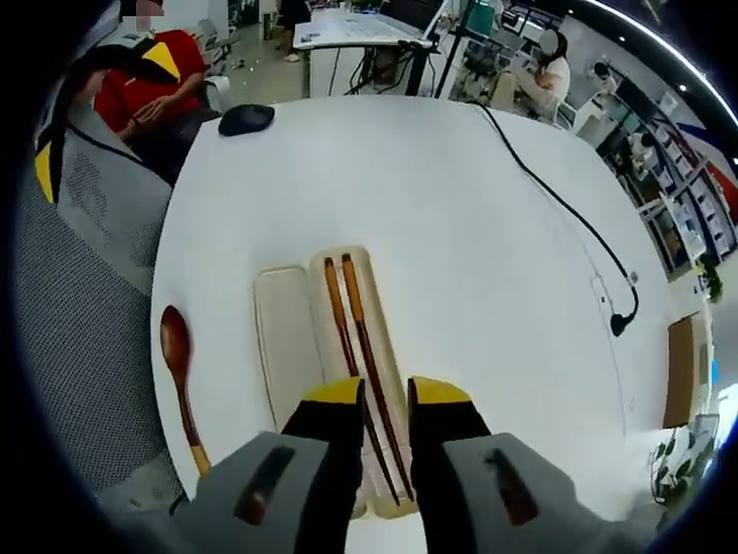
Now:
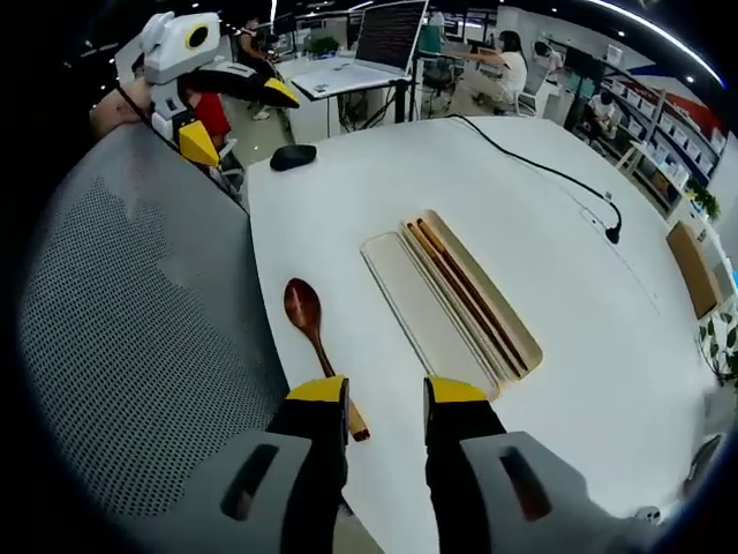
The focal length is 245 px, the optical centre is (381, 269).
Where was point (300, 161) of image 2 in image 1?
[250, 126]
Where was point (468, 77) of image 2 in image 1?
[515, 72]
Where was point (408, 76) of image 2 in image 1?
[427, 42]
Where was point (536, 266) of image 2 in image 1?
[498, 365]
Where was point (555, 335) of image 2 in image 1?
hidden
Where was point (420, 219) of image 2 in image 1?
[347, 256]
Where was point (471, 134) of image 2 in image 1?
[488, 132]
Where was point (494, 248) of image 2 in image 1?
[444, 326]
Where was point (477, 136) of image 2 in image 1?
[496, 137]
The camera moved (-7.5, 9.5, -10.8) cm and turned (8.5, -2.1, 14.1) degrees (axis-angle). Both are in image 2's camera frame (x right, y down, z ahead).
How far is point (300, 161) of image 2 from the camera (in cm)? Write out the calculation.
Match in image 1: (250, 126)
Lens distortion: too large to triangulate
Estimated depth ≈ 43.1 cm
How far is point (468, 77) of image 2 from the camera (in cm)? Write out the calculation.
Match in image 1: (515, 72)
Lens distortion: too large to triangulate
Estimated depth ≈ 163.7 cm
